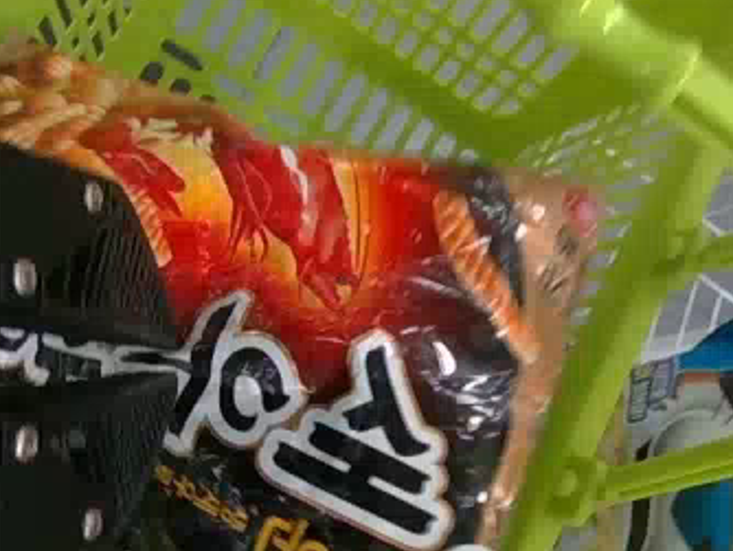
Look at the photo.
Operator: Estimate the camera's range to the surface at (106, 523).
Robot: Looks like 156 mm.
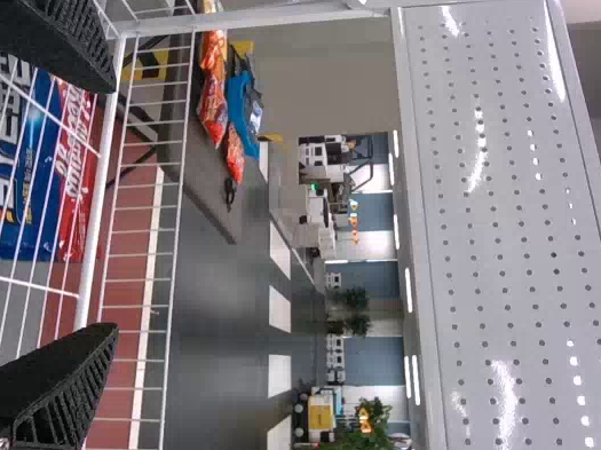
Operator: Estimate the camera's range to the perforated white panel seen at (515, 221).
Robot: Looks like 440 mm.
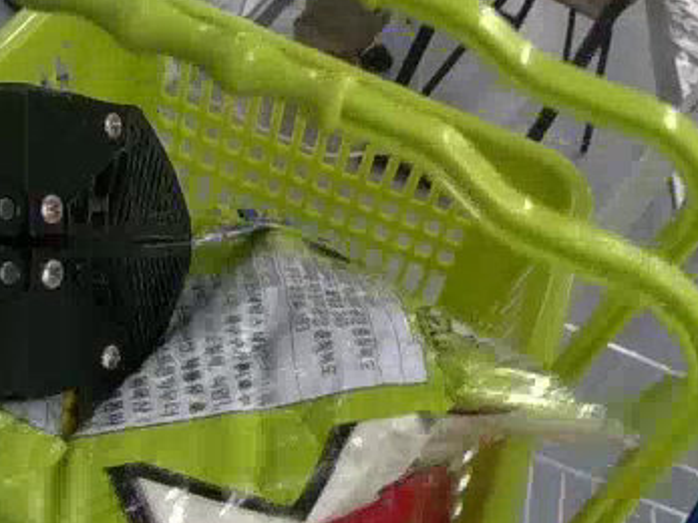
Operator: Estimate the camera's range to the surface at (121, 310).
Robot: Looks like 156 mm.
